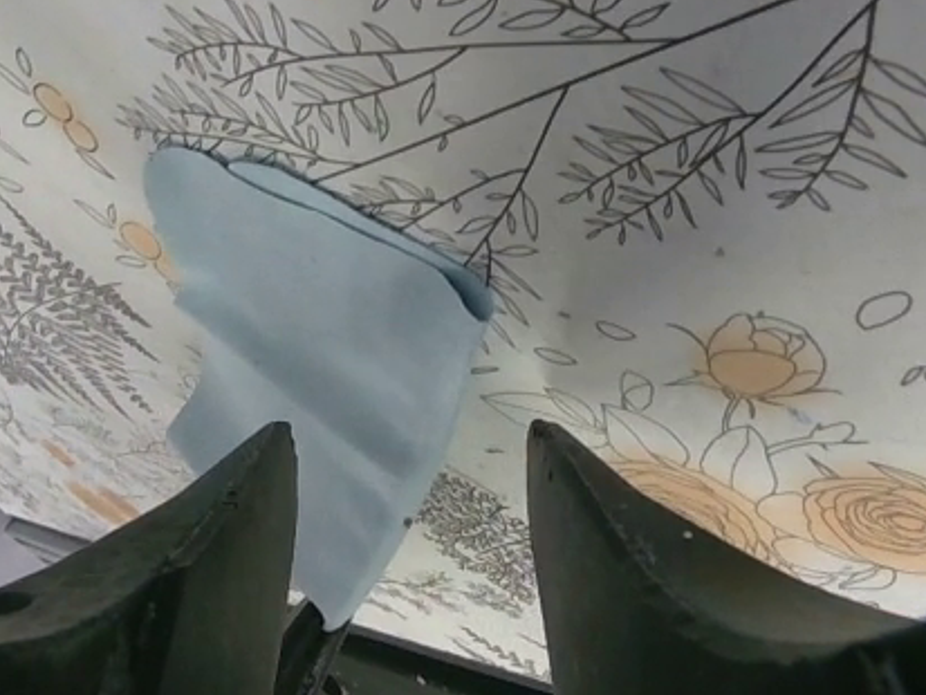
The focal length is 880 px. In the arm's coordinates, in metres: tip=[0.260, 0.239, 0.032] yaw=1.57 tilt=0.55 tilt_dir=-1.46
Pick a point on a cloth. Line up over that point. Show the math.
Cloth: pixel (341, 328)
Where the gripper would land: (466, 360)
Offset right in the picture ≈ -0.027 m
Offset up in the picture ≈ -0.007 m (measured parallel to the ground, though from here the point appears above the landing spot)
Picture right, in the arm's axes = (cos(yaw), sin(yaw)) = (cos(1.57), sin(1.57)) = (0.001, 1.000)
Picture up, in the arm's axes = (-sin(yaw), cos(yaw)) = (-1.000, 0.001)
Move = offset right * picture right + offset up * picture up = -0.027 * (0.001, 1.000) + (-0.007) * (-1.000, 0.001) = (0.007, -0.027) m
Target = tip + move = (0.260, 0.239) + (0.007, -0.027) = (0.267, 0.212) m
Length of the move = sqrt(0.007^2 + (-0.027)^2) = 0.028 m
Lined up before the move (within 0.02 m)? 0.028 >= 0.02, so no
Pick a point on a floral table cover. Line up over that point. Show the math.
Floral table cover: pixel (745, 70)
Where the gripper would land: (466, 360)
Offset right in the picture ≈ 0.030 m
Offset up in the picture ≈ 0.072 m
Picture right, in the arm's axes = (cos(yaw), sin(yaw)) = (cos(1.57), sin(1.57)) = (0.001, 1.000)
Picture up, in the arm's axes = (-sin(yaw), cos(yaw)) = (-1.000, 0.001)
Move = offset right * picture right + offset up * picture up = 0.030 * (0.001, 1.000) + 0.072 * (-1.000, 0.001) = (-0.072, 0.030) m
Target = tip + move = (0.260, 0.239) + (-0.072, 0.030) = (0.188, 0.269) m
Length of the move = sqrt((-0.072)^2 + 0.030^2) = 0.078 m
Lined up before the move (within 0.02 m)? 0.078 >= 0.02, so no
